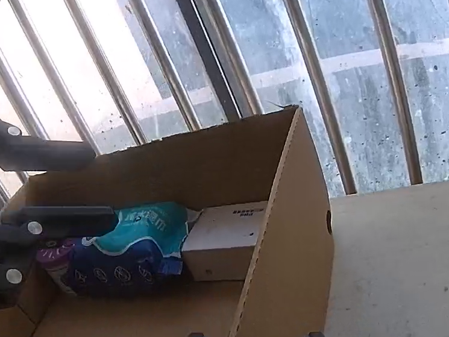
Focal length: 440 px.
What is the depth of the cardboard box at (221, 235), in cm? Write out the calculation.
Actual size ≈ 6.9 cm
Edges: (208, 281), (231, 205)
Apparent size = √((231 - 208)² + (281 - 205)²) = 79 px
Depth = focal length × actual size / apparent size = 440 × 6.9 / 79 = 38.4 cm
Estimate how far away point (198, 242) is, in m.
0.366
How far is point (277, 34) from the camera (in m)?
0.757
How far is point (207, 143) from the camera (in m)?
0.367
